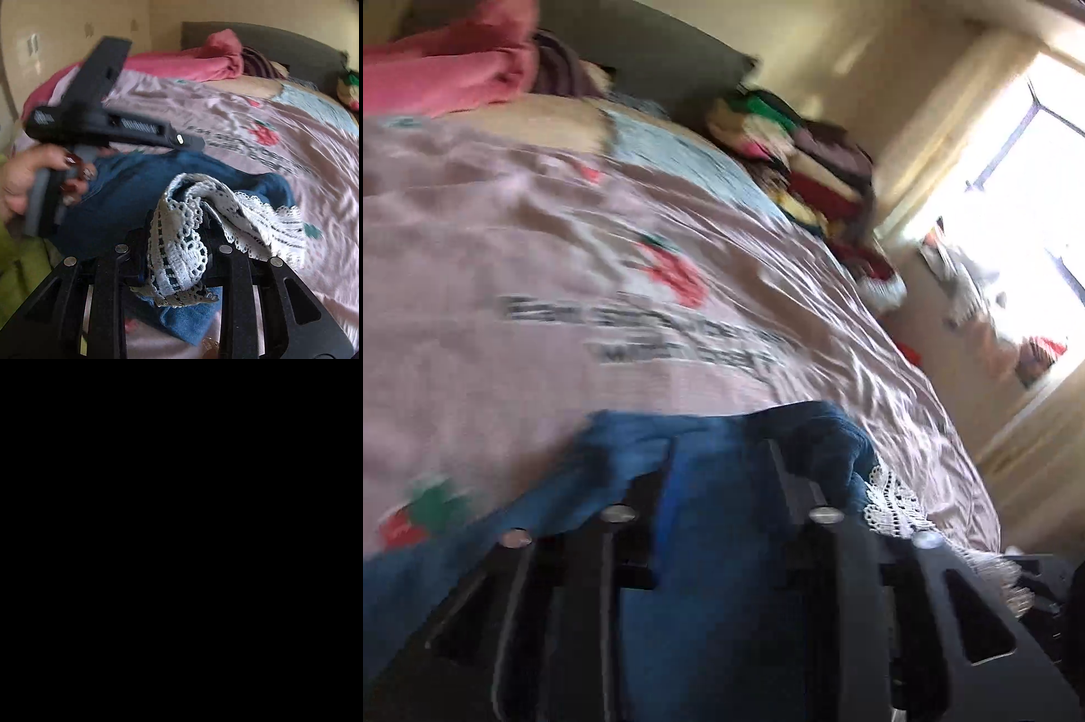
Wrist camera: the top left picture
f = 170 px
The 3D distance between the pants located at (x=138, y=188) and the lilac sheet located at (x=310, y=166) comes to 327 millimetres.
Measured from the camera, the surface at (x=194, y=285) is 73 millimetres away.
The picture puts the pants located at (x=138, y=188) at a depth of 225 millimetres.
The straight-line distance between the surface at (x=194, y=285) and the pink blanket located at (x=185, y=64) is 945 millimetres.
From the camera's viewpoint, the closer of the pink blanket located at (x=185, y=64) and the lilac sheet located at (x=310, y=166) is the lilac sheet.
